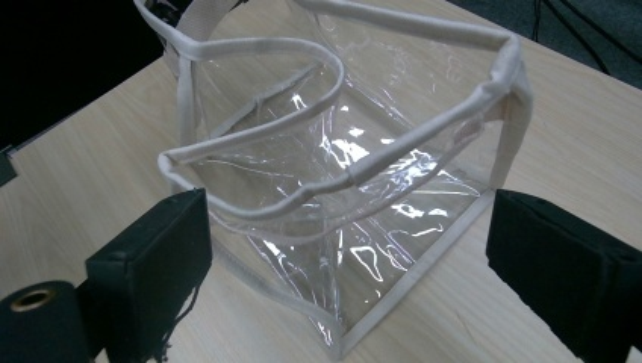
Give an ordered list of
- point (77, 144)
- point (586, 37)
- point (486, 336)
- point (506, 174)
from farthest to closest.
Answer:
point (586, 37), point (77, 144), point (506, 174), point (486, 336)

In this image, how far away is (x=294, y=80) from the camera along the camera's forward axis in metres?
0.381

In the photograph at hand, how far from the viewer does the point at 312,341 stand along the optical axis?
25.5cm

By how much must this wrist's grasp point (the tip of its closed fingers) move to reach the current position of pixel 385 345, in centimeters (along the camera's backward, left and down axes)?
(-13.7, -4.1, 11.9)

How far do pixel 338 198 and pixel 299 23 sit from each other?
0.842 ft

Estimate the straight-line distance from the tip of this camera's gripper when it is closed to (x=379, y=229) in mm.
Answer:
186

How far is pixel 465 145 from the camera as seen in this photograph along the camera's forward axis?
0.309 meters

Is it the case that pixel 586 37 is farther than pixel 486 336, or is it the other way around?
pixel 586 37

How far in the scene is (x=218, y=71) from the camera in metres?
0.401

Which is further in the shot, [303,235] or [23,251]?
[23,251]

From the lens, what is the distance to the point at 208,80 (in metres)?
0.396

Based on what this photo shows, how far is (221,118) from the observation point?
0.367 metres

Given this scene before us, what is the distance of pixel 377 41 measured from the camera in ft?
1.307

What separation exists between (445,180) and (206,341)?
24.8 cm

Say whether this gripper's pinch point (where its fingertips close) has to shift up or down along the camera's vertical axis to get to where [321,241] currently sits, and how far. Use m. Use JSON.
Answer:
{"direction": "down", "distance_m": 0.046}

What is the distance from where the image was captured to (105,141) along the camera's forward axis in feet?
1.215

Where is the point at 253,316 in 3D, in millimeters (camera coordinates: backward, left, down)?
(-268, 54, 111)

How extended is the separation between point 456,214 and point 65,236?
0.371 meters

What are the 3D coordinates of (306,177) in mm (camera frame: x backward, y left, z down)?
(-321, 13, -3)

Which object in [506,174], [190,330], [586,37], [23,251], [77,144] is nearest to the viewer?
[190,330]

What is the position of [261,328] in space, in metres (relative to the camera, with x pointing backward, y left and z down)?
(-0.263, 0.047, 0.119)

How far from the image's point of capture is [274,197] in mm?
315

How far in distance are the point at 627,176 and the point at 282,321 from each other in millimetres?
327

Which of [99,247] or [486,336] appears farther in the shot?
[99,247]

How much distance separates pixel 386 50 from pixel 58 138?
1.306ft

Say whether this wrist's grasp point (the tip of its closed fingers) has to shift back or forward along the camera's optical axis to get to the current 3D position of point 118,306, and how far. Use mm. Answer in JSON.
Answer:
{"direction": "back", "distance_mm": 53}

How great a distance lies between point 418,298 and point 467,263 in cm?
5.0
